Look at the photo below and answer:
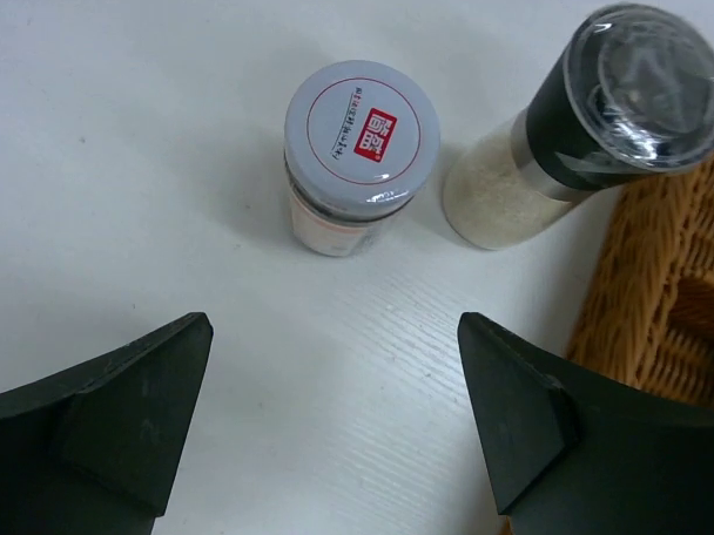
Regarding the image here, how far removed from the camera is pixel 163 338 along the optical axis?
0.116 meters

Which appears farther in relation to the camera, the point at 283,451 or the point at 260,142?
the point at 260,142

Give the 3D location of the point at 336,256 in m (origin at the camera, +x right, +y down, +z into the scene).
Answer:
(-0.012, -0.006, 0.264)

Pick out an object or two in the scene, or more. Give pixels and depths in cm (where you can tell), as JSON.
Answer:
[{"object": "short red-labelled jar", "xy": [356, 149], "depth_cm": 17.5}, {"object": "grey-lidded shaker", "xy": [590, 114], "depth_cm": 15.2}, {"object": "wicker tray", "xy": [673, 302]}]

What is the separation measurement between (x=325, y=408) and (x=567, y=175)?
16.5 centimetres

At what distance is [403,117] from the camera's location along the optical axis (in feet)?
0.594

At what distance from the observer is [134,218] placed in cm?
25.0

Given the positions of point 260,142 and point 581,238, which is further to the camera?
point 581,238

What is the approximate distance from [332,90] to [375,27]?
0.481 feet

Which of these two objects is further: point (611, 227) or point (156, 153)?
point (611, 227)

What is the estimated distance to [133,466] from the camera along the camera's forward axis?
0.098 m

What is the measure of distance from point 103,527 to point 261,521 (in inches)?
6.56

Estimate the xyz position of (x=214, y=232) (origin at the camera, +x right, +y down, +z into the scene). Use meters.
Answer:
(-0.080, -0.019, 0.255)

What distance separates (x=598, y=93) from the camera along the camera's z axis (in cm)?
15.3

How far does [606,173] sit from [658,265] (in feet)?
0.306

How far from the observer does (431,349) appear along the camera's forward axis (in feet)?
0.863

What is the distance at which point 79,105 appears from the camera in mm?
256

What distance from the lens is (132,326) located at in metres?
0.240
